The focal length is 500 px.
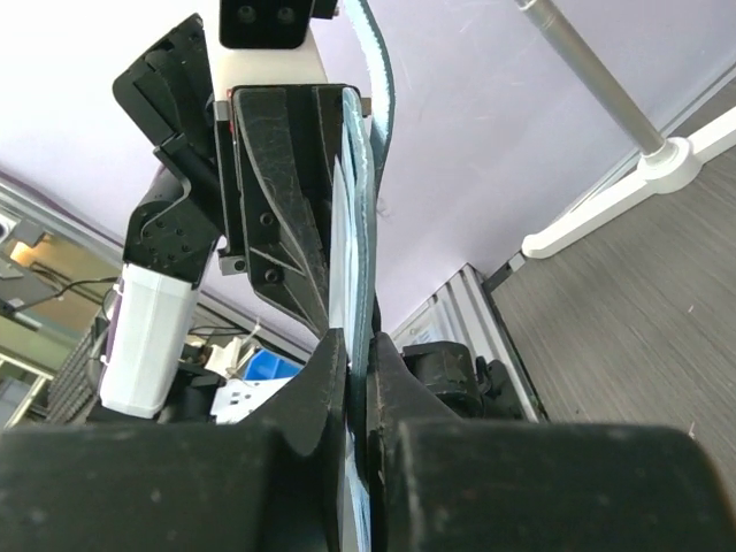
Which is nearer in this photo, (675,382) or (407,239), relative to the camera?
(675,382)

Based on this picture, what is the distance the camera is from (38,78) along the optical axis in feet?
1.92

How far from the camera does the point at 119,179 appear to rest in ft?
2.15

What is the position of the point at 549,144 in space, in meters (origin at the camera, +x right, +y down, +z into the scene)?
(0.248, -0.180, 0.681)

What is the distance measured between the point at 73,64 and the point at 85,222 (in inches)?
8.29

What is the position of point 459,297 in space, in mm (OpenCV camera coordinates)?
(137, 32, 747)

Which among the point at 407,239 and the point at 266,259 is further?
the point at 407,239

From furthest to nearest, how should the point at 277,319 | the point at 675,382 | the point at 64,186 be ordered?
the point at 277,319
the point at 64,186
the point at 675,382

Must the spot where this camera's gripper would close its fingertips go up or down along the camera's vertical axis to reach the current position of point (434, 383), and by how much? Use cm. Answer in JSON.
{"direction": "down", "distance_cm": 7.8}

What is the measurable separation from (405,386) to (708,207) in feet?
1.70

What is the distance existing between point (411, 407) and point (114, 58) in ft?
2.08

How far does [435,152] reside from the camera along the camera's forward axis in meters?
0.68

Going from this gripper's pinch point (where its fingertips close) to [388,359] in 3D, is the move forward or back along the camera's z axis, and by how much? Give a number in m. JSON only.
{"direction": "back", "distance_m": 0.034}

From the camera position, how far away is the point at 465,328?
69.1cm

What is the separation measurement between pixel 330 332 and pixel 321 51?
1.773ft

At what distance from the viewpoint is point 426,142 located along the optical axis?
0.67 meters

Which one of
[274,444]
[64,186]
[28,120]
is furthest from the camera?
[64,186]

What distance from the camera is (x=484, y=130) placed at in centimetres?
66.6

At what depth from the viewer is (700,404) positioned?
0.40 metres

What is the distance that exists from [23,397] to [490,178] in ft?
13.56

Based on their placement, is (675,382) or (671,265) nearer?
(675,382)

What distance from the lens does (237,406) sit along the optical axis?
1.603 feet

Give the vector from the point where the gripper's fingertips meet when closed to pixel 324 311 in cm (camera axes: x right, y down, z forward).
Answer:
(-1.4, -0.5, 6.0)

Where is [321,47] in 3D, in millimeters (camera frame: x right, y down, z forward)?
(-55, -272, 594)

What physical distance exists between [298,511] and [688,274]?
1.689 feet

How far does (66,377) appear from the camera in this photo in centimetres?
82.5

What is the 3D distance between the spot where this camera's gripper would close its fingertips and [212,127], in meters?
0.21
